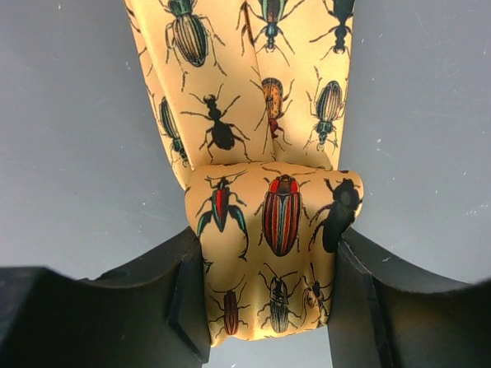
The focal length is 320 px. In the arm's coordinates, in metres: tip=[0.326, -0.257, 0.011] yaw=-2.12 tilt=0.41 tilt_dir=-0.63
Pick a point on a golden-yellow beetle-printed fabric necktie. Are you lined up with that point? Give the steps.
Golden-yellow beetle-printed fabric necktie: at (244, 51)
Going straight down, the gripper lands at: (269, 212)
Gap right in the image ≈ -0.008 m
Gap up in the image ≈ 0.071 m
Image right, in the arm's axes = (cos(yaw), sin(yaw)) = (cos(-2.12), sin(-2.12)) = (-0.522, -0.853)
Image up, in the arm's axes = (-sin(yaw), cos(yaw)) = (0.853, -0.522)
Move = gap right · image right + gap up · image up = -0.008 · (-0.522, -0.853) + 0.071 · (0.853, -0.522) = (0.065, -0.030) m
Target = tip + move = (0.326, -0.257) + (0.065, -0.030) = (0.391, -0.287) m
Length of the move = √(0.065² + (-0.030)²) = 0.072 m
Lined up (within 0.02 m)? 0.072 ≥ 0.02, so no
